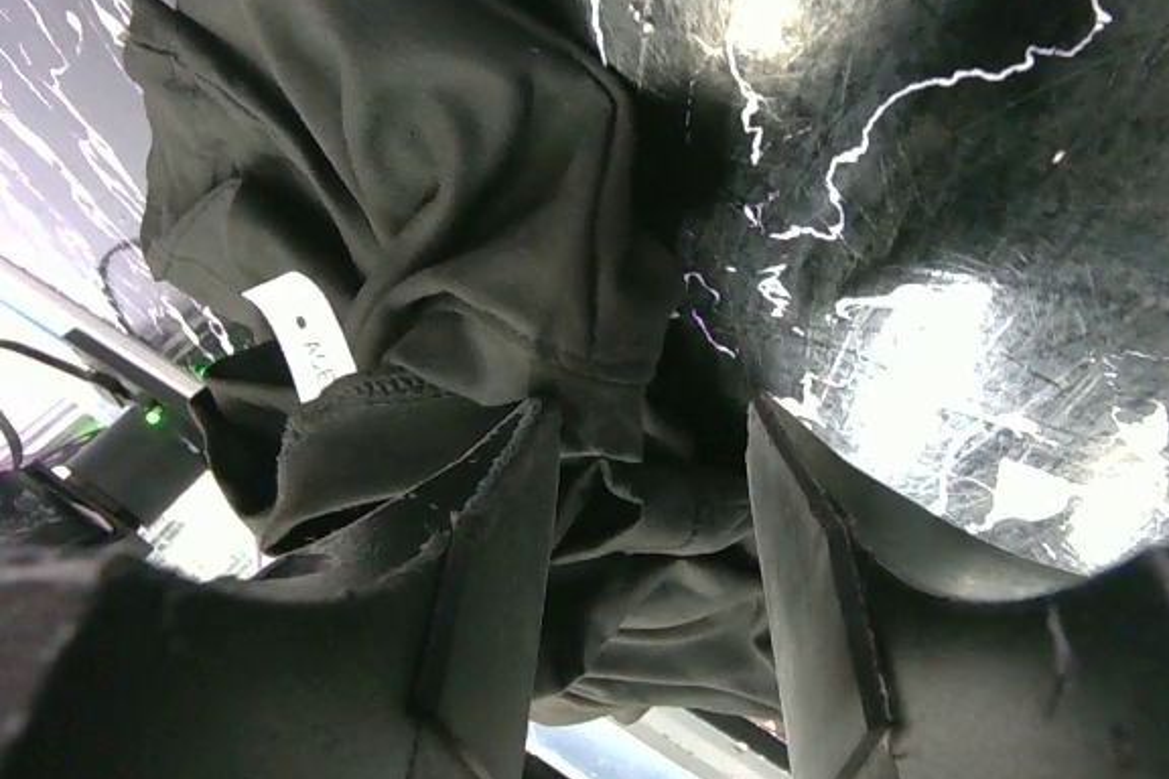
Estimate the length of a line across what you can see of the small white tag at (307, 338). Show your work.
Physical size ≈ 2.2 cm
Opposite edges: (274, 278), (332, 382)
Size in the image = √((332 - 274)² + (382 - 278)²) = 119 px
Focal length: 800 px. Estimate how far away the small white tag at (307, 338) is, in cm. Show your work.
Distance from the camera = focal length · physical size / size in the image = 800 · 2.2 / 119 = 14.8 cm
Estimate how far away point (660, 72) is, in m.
0.13
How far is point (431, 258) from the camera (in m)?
0.14
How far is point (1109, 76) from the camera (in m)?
0.09
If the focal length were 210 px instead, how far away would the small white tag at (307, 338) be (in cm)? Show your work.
Distance from the camera = focal length · physical size / size in the image = 210 · 2.2 / 119 = 3.9 cm
